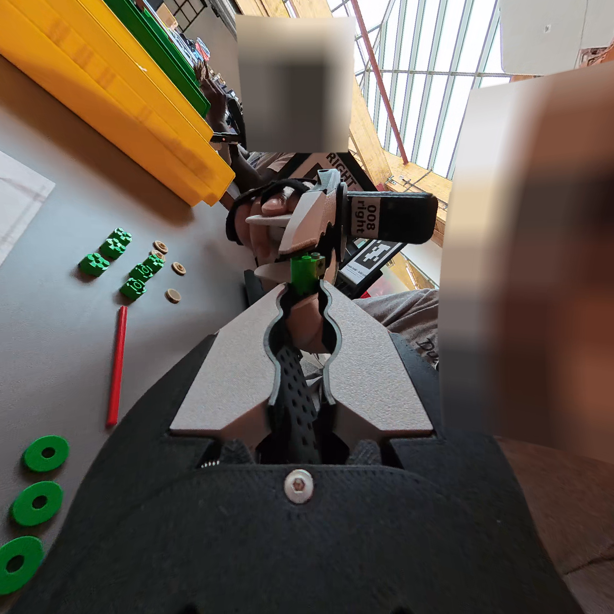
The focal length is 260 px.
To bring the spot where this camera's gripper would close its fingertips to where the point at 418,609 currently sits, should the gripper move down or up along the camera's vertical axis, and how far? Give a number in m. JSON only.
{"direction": "down", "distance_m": 0.058}

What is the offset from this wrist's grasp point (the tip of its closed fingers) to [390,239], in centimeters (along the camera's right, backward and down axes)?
(8.4, -10.3, -5.3)

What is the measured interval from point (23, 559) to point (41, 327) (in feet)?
0.362

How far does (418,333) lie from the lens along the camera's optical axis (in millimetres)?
408

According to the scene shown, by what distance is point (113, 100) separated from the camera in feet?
1.078

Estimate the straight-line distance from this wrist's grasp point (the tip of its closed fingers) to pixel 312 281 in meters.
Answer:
0.012

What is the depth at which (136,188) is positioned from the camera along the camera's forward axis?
0.347 m

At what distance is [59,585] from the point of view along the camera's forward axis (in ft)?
0.138

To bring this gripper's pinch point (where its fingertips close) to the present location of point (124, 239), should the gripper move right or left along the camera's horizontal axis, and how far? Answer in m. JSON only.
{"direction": "left", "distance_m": 0.173}

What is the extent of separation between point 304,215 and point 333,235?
3.42 inches

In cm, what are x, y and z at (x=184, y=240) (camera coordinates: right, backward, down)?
(-17.7, -37.3, -9.7)

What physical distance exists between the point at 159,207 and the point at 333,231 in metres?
0.283

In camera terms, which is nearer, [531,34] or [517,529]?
[517,529]

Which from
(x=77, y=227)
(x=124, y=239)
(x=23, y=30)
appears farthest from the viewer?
(x=23, y=30)

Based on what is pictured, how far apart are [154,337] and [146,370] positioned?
0.113 ft

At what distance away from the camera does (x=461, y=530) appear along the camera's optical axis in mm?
44

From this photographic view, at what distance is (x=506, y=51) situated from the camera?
1.788 metres

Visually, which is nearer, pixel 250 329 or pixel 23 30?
pixel 250 329

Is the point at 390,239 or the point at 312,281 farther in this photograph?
the point at 390,239

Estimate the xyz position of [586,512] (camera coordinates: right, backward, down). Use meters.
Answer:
(0.245, -0.226, 0.180)

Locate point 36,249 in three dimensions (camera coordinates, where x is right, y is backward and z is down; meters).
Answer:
(-0.186, -0.177, -0.039)

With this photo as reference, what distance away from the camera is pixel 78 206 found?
0.235 meters

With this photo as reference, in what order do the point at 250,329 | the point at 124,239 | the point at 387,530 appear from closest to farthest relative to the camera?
the point at 387,530 < the point at 250,329 < the point at 124,239

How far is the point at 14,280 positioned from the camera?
0.506 feet

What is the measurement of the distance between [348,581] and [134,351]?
0.204m

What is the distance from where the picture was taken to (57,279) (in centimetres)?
17.7

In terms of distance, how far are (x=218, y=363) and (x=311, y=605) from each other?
6.0cm
